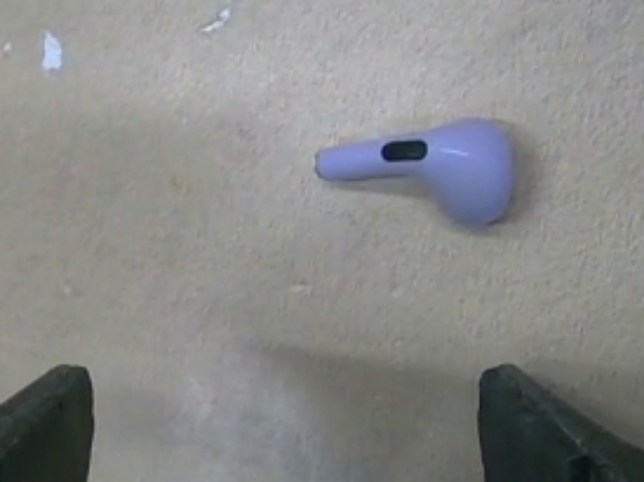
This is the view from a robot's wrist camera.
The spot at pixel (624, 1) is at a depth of 14.0 cm.
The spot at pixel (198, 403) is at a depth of 17.5 cm.
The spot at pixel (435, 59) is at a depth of 15.2 cm.
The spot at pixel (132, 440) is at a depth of 18.2 cm.
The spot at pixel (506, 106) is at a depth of 14.8 cm.
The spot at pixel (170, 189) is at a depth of 17.3 cm.
